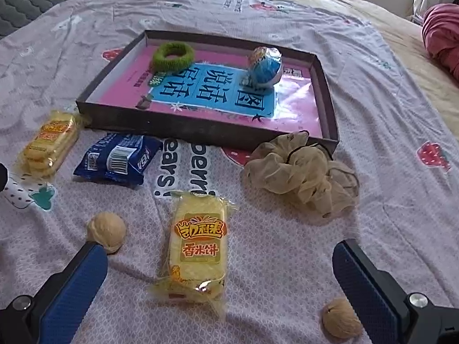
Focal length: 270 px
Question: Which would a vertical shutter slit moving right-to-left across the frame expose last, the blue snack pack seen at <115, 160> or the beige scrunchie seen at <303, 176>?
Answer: the blue snack pack

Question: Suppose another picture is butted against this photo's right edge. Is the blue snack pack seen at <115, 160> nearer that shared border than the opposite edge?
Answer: no

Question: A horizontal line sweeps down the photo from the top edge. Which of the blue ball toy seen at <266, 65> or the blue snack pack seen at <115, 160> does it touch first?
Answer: the blue ball toy

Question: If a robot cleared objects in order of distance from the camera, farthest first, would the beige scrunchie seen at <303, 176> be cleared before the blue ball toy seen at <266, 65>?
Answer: no

